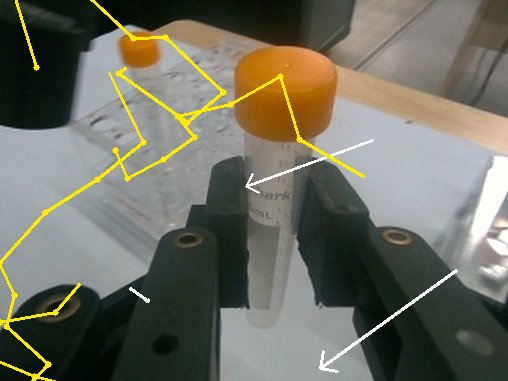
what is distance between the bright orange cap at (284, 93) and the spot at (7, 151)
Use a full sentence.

Measured in 3D, the distance from the bright orange cap at (284, 93) to the spot at (7, 151) is 12.9 in.

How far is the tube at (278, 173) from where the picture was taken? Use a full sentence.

The tube at (278, 173) is at a depth of 2.9 in.

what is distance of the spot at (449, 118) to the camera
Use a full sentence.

The estimated depth of the spot at (449, 118) from the camera is 14.9 in.

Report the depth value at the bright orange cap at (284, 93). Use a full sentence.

From the lens, the bright orange cap at (284, 93) is about 2.4 in away.

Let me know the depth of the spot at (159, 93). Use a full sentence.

The distance from the camera to the spot at (159, 93) is 7.4 in.

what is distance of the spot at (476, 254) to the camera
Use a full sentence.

The distance from the camera to the spot at (476, 254) is 5.9 in.

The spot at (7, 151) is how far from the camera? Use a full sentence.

The estimated depth of the spot at (7, 151) from the camera is 11.7 in.

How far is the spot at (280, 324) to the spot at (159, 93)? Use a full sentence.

The spot at (280, 324) and the spot at (159, 93) sit about 5.8 in from each other.

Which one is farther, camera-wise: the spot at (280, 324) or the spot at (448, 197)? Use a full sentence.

From the camera's viewpoint, the farther of the spot at (280, 324) and the spot at (448, 197) is the spot at (448, 197).

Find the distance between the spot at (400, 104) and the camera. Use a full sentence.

From the viewpoint of this photo, the spot at (400, 104) is 15.6 in away.

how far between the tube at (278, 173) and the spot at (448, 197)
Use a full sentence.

In the real scene, the tube at (278, 173) and the spot at (448, 197) are separated by 9.6 in, point to point.

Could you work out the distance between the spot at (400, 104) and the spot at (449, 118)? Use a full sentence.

The actual distance between the spot at (400, 104) and the spot at (449, 118) is close to 2.1 in.

